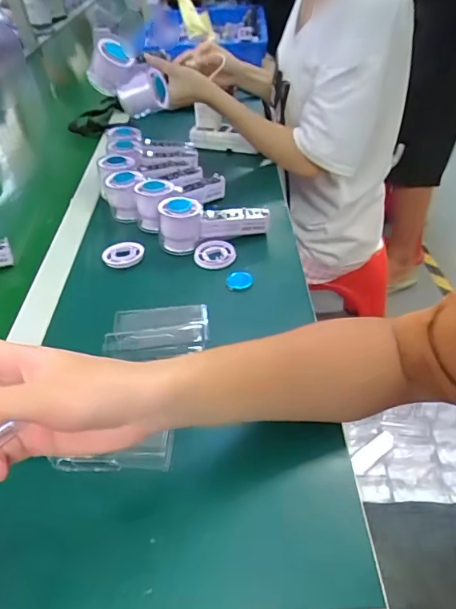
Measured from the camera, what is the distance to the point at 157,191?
61.2cm

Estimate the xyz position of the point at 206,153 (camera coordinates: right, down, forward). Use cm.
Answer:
(-4.1, -28.9, 86.6)

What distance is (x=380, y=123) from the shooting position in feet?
2.545

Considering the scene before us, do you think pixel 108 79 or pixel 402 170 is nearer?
pixel 108 79

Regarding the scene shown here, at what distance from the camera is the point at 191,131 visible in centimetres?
86.5

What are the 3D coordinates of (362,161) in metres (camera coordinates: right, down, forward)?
(0.236, -0.252, 0.797)

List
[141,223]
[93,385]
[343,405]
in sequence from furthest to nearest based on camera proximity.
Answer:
[141,223] > [343,405] > [93,385]

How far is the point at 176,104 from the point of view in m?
0.775

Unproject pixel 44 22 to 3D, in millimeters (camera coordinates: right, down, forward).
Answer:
(-706, -1081, 1736)

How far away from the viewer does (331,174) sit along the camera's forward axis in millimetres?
792

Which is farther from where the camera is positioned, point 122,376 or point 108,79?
point 108,79

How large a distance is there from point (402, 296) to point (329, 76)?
1.117m

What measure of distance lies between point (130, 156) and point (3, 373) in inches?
19.58

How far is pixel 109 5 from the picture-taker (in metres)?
2.257

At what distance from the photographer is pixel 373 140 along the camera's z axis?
78.7cm

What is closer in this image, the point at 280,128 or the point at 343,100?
the point at 343,100

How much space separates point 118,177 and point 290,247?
26.8 centimetres

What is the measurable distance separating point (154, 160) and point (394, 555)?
64.2cm

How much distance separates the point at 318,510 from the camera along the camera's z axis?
35.2 centimetres

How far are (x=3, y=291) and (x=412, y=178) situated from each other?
126.3 centimetres

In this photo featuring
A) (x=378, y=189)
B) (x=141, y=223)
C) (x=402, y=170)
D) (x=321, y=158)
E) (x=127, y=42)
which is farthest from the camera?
(x=127, y=42)

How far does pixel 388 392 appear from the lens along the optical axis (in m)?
0.387

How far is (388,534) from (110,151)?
64.5 centimetres
